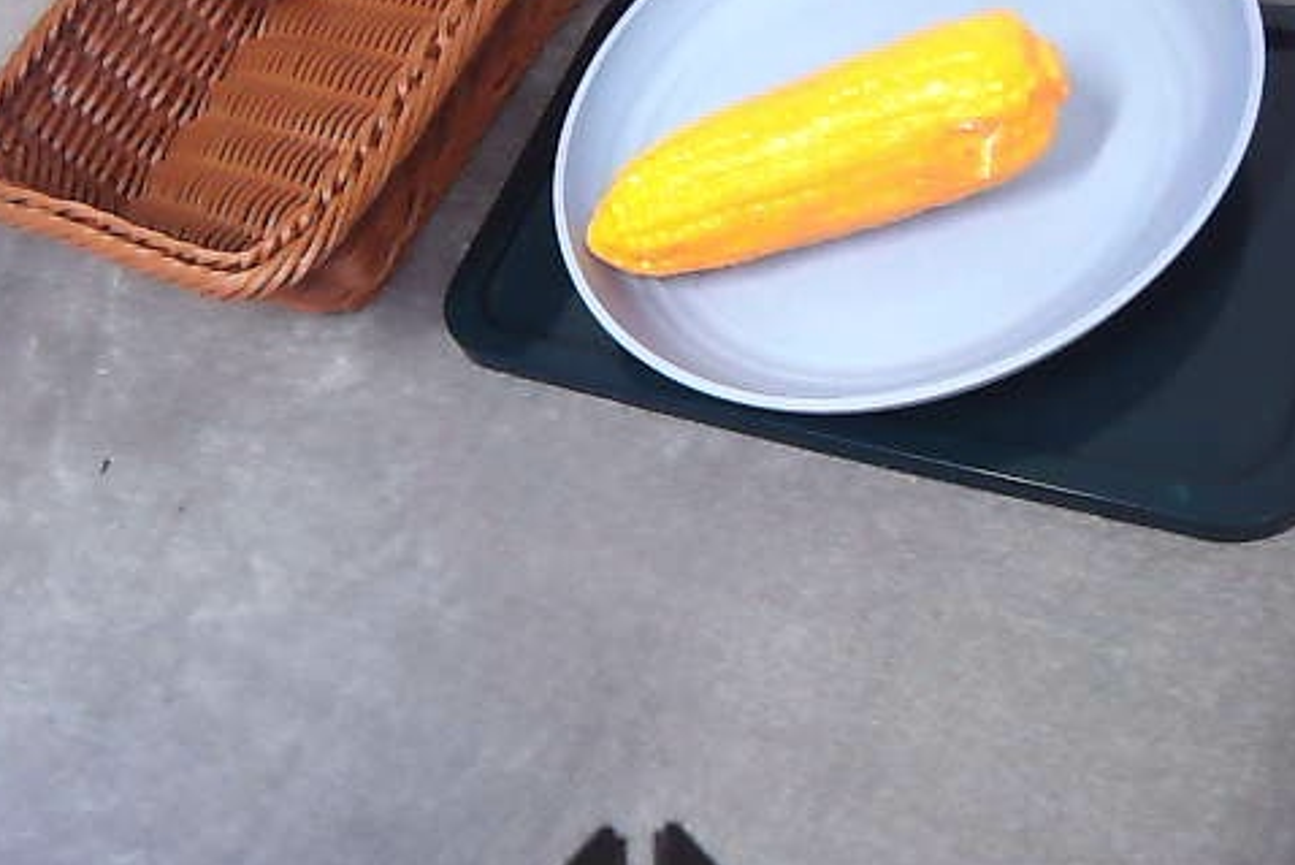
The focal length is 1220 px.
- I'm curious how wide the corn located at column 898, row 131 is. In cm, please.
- A grasp on the corn located at column 898, row 131 requires a jaw opening of about 4 centimeters.
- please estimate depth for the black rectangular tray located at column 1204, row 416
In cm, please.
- The black rectangular tray located at column 1204, row 416 has a depth from the camera of 31 centimeters.
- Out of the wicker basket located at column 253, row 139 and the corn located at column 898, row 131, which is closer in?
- Weighing the wicker basket located at column 253, row 139 against the corn located at column 898, row 131 for camera distance, the nearer is the corn.
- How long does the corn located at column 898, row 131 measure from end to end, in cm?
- The physical length of the corn located at column 898, row 131 comes to roughly 14 centimeters.
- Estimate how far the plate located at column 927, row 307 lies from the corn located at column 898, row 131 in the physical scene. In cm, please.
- Taking depth into account, the corn located at column 898, row 131 and the plate located at column 927, row 307 are 5 centimeters apart.
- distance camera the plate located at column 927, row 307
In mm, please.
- Measured from the camera, the plate located at column 927, row 307 is 341 millimeters away.
